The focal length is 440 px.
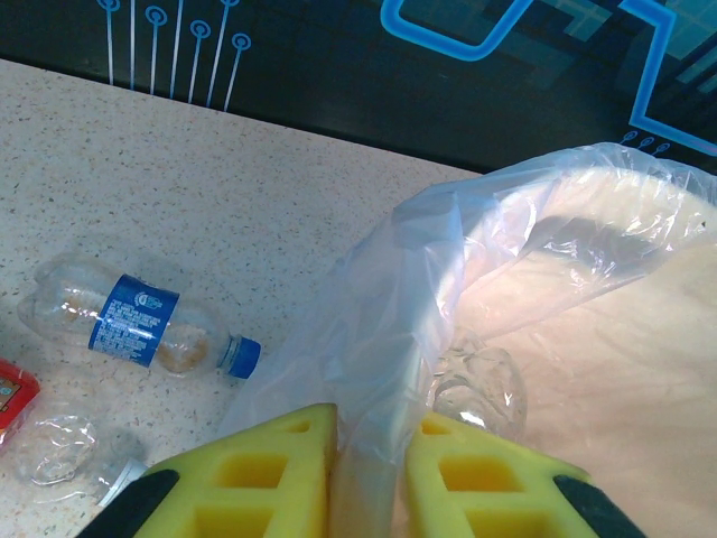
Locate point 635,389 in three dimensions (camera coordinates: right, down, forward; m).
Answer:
(0.159, 0.069, 0.247)

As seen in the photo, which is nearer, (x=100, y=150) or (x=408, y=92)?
(x=100, y=150)

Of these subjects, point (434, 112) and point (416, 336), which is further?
point (434, 112)

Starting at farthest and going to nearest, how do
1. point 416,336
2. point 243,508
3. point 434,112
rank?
point 434,112
point 416,336
point 243,508

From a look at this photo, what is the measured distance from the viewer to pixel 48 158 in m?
0.368

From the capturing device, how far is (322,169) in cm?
49.3

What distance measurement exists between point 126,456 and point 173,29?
35.6 centimetres

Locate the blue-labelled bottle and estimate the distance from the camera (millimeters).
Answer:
(134,323), 291 millimeters

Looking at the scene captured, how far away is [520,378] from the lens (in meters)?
0.268

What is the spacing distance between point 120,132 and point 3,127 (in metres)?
0.087

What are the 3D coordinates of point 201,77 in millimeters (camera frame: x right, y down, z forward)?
(-158, -191, 434)

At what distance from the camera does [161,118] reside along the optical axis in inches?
16.98

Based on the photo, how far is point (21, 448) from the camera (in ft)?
0.921

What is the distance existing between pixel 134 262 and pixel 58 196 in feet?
0.272

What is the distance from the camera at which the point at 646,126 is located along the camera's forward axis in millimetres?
577

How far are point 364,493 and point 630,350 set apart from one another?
8.87 inches

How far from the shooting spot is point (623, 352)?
0.793ft

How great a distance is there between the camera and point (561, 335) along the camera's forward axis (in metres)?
0.248
